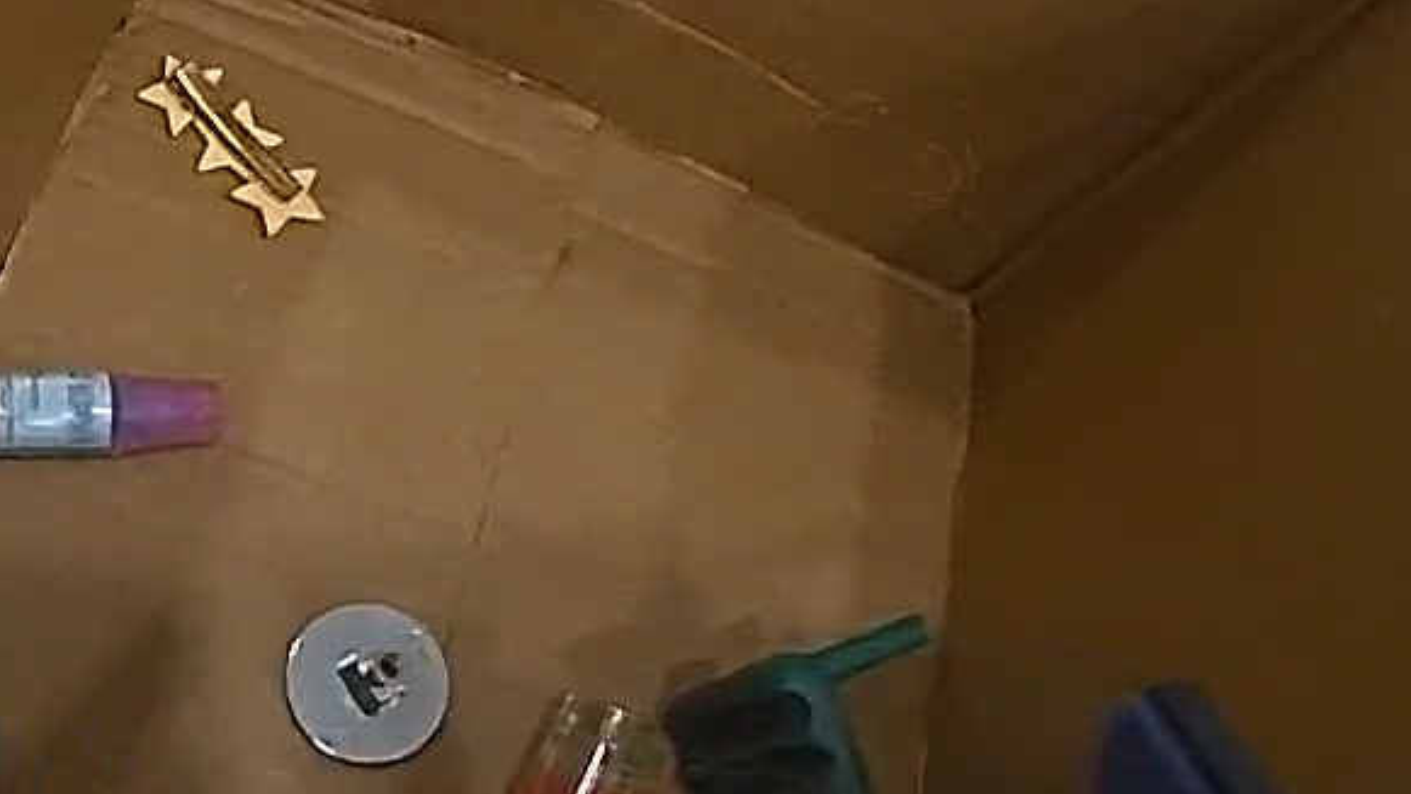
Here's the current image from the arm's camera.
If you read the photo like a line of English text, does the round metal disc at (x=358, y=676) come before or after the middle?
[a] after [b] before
b
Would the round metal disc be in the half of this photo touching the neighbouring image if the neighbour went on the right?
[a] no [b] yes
a
